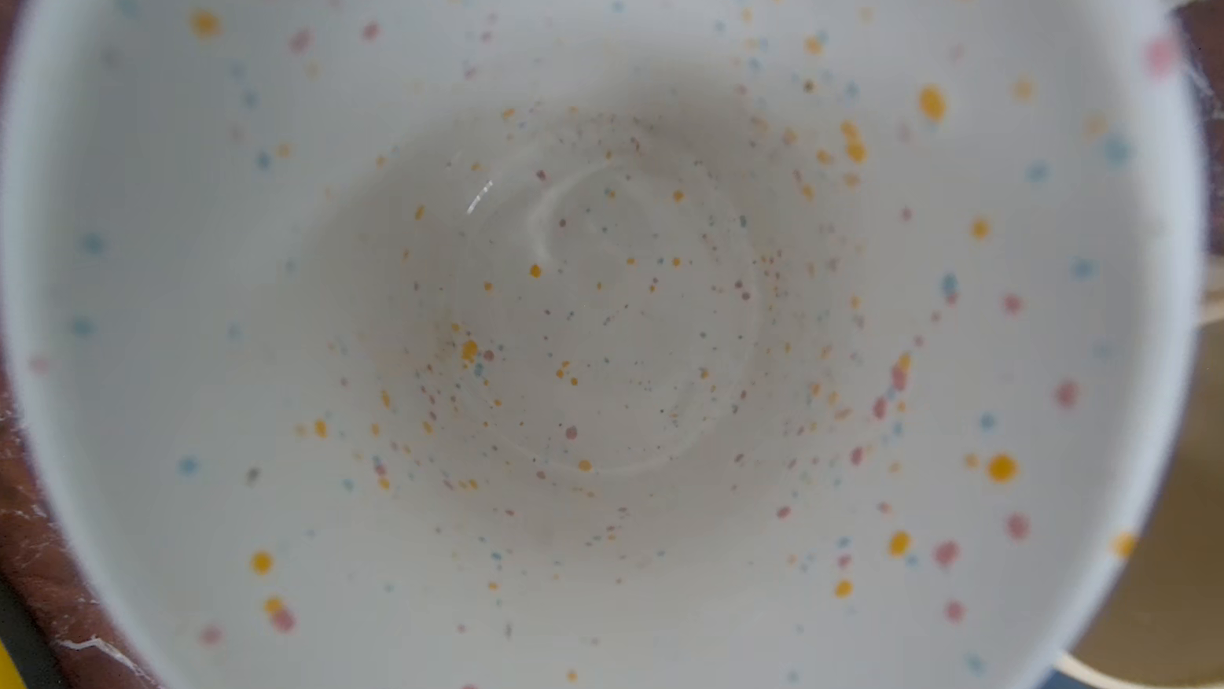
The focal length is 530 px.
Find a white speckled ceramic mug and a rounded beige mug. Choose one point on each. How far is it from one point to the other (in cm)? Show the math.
White speckled ceramic mug: at (600, 310), depth ~ 12.6 cm
Rounded beige mug: at (1166, 641), depth ~ 12.6 cm
Gap in the image plane ~ 15.5 cm
Depth gap = 12.6 - 12.6 = 0.0 cm
Straight-line distance = sqrt(gap in the image plane**2 + depth gap**2) = sqrt(15.5**2 + 0.0**2) = 15.5 cm
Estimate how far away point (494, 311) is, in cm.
12.6
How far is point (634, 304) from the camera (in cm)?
12.6
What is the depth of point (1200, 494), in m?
0.14
